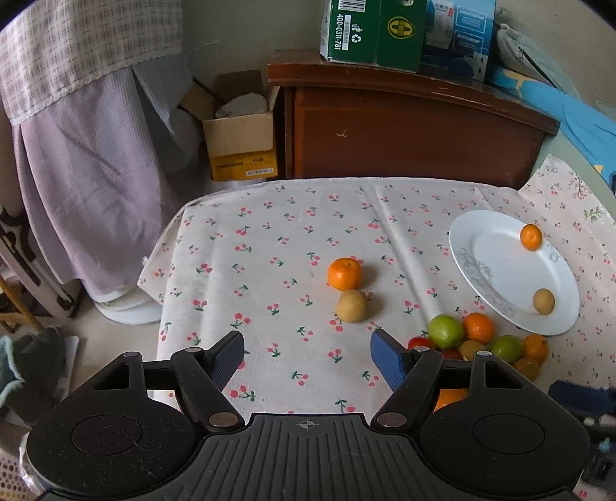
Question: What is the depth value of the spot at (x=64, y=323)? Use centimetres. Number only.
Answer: 56.6

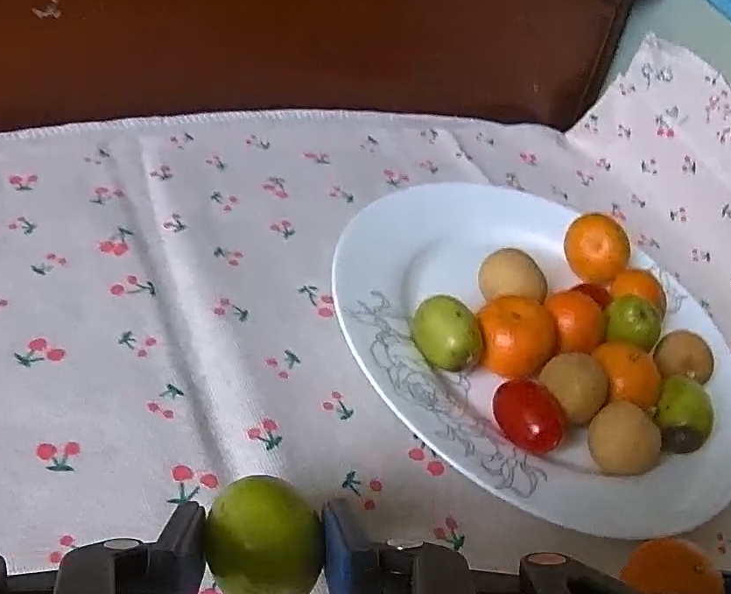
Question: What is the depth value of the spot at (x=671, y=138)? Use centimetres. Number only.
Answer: 40.8

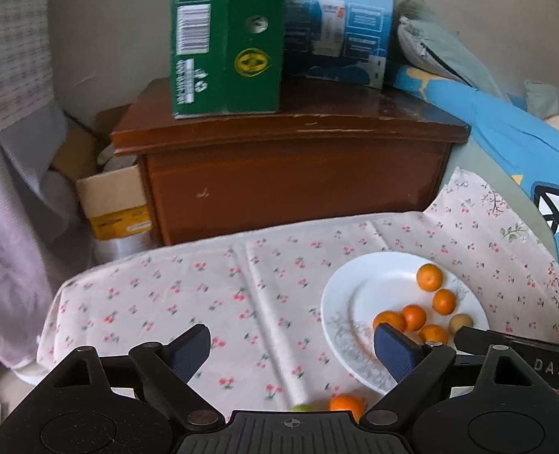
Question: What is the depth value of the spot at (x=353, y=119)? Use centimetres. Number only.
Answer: 34.6

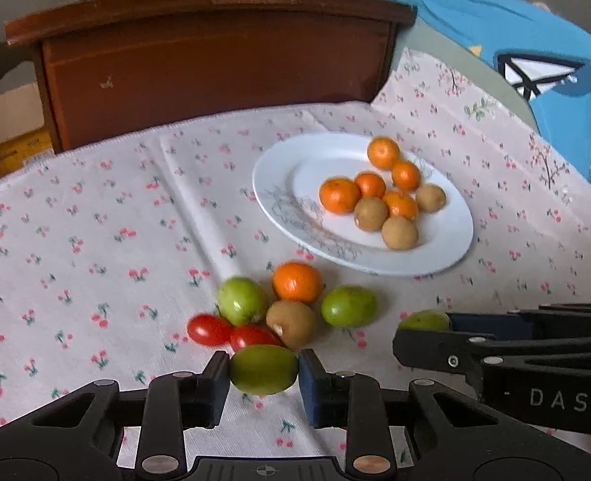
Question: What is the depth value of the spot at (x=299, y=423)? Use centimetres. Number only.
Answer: 17.5

